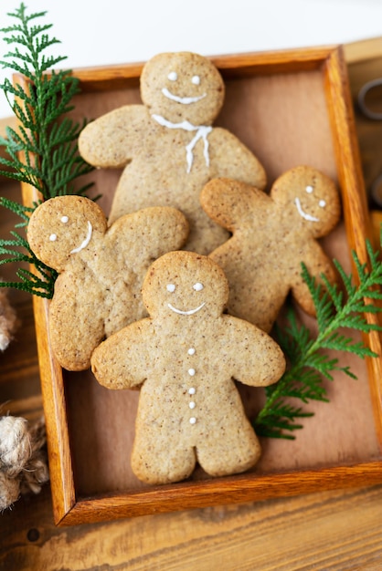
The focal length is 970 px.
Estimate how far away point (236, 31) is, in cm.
51.7
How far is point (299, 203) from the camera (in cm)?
45.0
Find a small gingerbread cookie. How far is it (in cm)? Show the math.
Location: (188, 372)
Edges: (181, 252), (192, 471)
Size in pixels = sqrt((192 - 181)^2 + (471 - 252)^2) = 219 px
True size ≈ 9.5 cm
Depth = focal length * true size / size in pixels = 970 * 9.5 / 219 = 42.1 cm
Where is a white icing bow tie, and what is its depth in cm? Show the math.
Location: (195, 140)
Edges: (153, 114), (208, 155)
Size in pixels = sqrt((208 - 153)^2 + (155 - 114)^2) = 69 px
True size ≈ 3.2 cm
Depth = focal length * true size / size in pixels = 970 * 3.2 / 69 = 45.0 cm
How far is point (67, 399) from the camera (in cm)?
43.5
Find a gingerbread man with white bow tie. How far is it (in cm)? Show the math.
Location: (172, 145)
Edges: (155, 56), (190, 249)
Size in pixels = sqrt((190 - 155)^2 + (249 - 56)^2) = 196 px
True size ≈ 9.0 cm
Depth = focal length * true size / size in pixels = 970 * 9.0 / 196 = 44.5 cm
